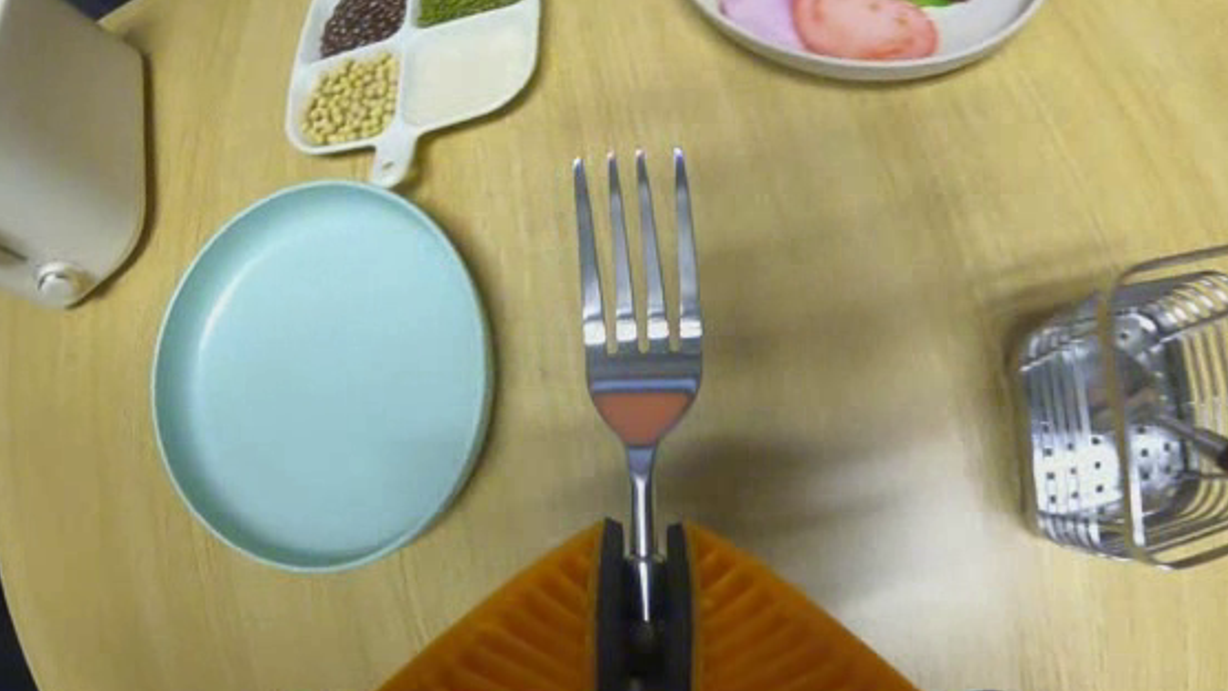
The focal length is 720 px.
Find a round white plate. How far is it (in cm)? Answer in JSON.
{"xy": [977, 20], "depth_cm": 32.0}
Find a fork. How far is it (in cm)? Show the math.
Position in the image: (643, 363)
Edge pixels: (589, 392), (699, 383)
Span in the image = √((699 − 589)² + (392 − 383)²) = 110 px
Actual span ≈ 2.3 cm
Distance = focal length × actual span ÷ span in the image = 720 × 2.3 ÷ 110 = 15.1 cm
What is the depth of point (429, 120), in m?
0.367
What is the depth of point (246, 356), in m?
0.343
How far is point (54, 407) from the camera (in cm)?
38.0
